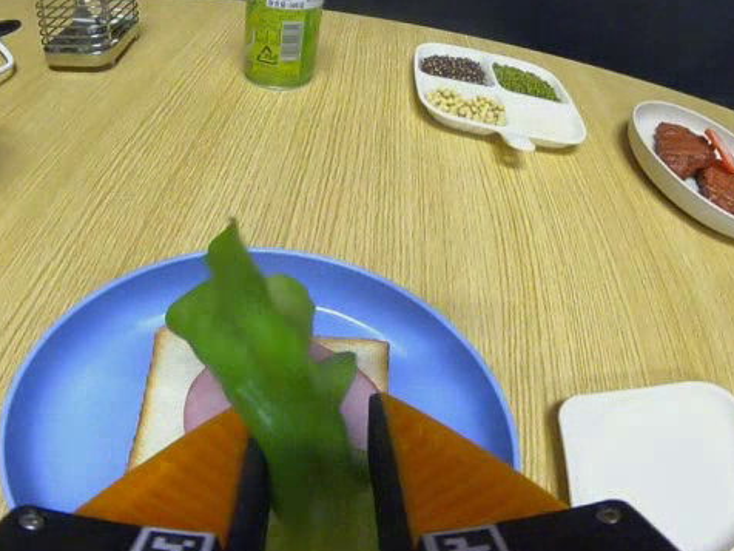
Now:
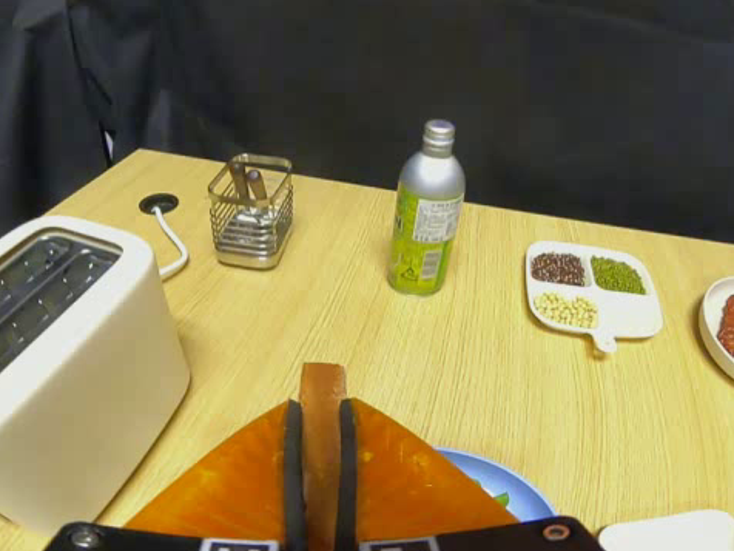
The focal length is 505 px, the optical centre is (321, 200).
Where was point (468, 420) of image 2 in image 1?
[342, 221]
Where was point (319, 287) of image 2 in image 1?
[160, 83]
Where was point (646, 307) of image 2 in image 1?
[565, 116]
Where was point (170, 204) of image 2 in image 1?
[10, 28]
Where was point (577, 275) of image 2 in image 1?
[477, 76]
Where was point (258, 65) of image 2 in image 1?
out of view
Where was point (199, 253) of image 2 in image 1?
[28, 62]
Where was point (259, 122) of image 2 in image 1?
out of view
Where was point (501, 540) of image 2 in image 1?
on the gripper
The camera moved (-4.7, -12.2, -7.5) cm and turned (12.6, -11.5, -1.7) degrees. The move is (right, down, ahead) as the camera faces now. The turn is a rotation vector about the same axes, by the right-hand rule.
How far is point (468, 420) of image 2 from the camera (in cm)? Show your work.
Match in image 1: (342, 221)
Lens distortion: too large to triangulate
Depth ≈ 36.0 cm
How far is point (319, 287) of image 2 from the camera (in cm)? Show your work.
Match in image 1: (160, 83)
Lens distortion: too large to triangulate
Depth ≈ 51.8 cm
